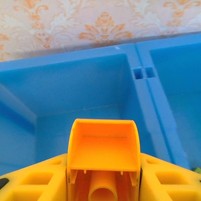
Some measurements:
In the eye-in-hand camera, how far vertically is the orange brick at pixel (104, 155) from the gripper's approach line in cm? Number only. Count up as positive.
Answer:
1.5
